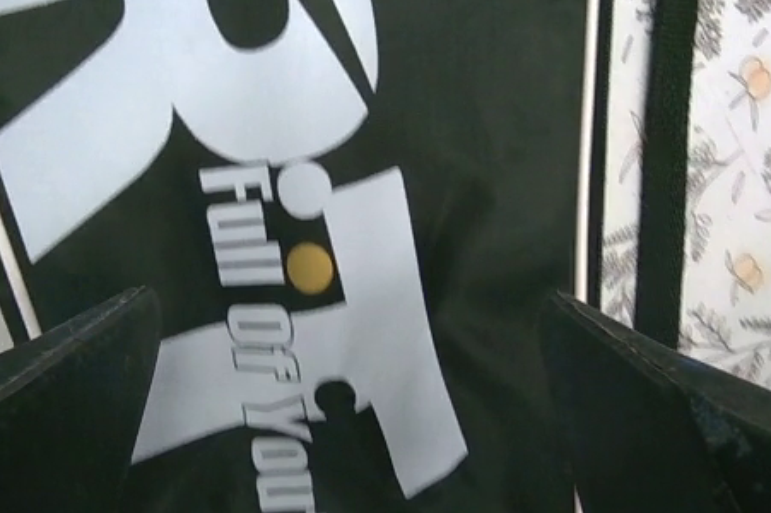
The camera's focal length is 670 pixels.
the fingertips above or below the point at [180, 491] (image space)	above
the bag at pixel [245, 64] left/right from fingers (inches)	1.1 to the left
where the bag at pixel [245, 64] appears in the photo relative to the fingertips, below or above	above
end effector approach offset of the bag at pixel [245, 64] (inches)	2.5
